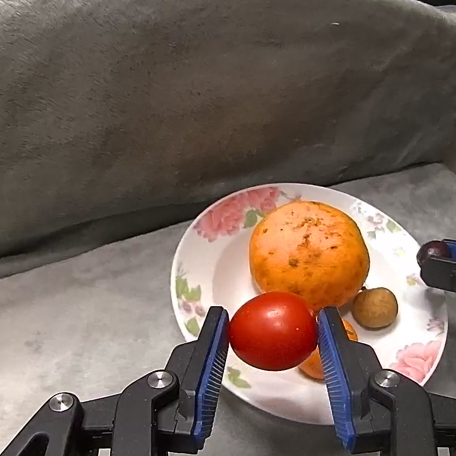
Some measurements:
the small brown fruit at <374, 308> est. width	0.031m.
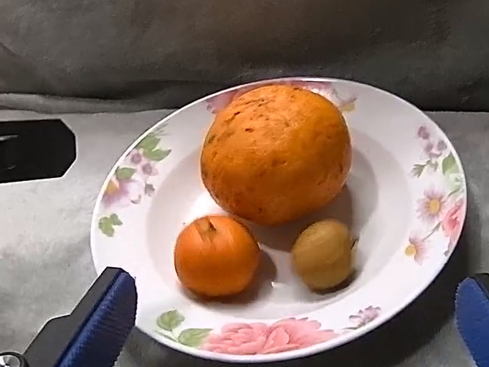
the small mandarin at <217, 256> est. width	0.038m.
